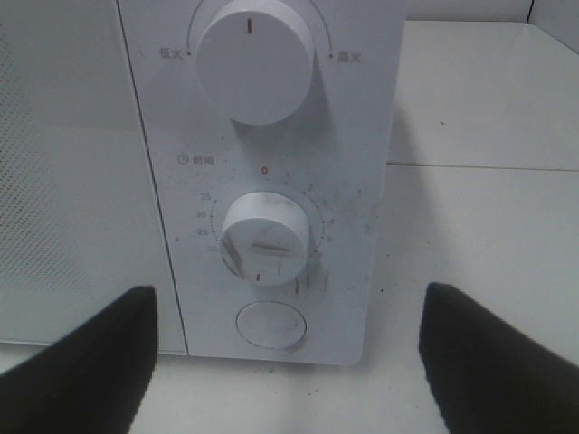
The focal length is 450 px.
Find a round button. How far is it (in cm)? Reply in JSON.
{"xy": [270, 326], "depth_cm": 22.8}
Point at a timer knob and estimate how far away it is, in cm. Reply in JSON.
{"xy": [267, 237], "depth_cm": 17.5}
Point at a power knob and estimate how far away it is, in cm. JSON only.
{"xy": [255, 59], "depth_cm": 13.7}
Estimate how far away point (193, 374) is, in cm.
25.8
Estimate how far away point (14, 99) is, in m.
0.17
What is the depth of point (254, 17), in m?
0.13
